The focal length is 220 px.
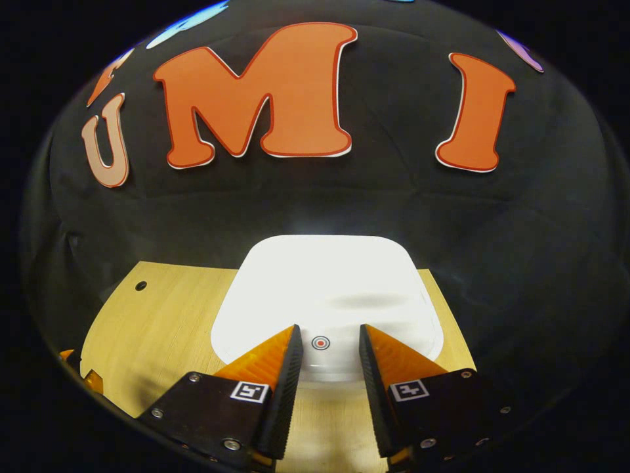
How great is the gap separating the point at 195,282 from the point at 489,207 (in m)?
0.824

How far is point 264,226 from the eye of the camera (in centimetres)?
44.8

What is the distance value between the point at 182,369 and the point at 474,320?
0.865 meters

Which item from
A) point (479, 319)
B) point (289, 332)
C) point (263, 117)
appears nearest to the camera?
point (289, 332)

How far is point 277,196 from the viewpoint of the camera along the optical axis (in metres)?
0.385

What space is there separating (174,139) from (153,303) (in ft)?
1.697

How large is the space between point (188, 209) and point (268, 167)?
23.3cm

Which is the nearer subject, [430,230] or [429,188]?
[429,188]

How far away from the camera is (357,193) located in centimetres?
37.2

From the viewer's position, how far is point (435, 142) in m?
0.279

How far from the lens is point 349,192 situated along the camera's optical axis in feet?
1.215

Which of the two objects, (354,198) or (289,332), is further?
(354,198)

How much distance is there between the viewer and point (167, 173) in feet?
1.113

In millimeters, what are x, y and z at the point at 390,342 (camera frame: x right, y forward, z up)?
(47, 112, -76)

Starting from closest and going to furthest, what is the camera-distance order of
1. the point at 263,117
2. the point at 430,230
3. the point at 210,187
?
1. the point at 263,117
2. the point at 210,187
3. the point at 430,230

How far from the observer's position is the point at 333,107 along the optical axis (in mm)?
254

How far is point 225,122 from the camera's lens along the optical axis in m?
0.267

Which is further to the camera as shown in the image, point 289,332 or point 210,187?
point 210,187

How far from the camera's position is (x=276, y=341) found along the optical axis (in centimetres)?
12.0

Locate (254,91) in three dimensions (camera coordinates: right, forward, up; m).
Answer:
(-0.092, 0.231, 0.242)

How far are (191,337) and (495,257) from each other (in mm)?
817

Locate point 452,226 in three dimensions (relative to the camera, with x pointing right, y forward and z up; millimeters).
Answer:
(317, 413, 30)

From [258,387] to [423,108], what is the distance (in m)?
0.395
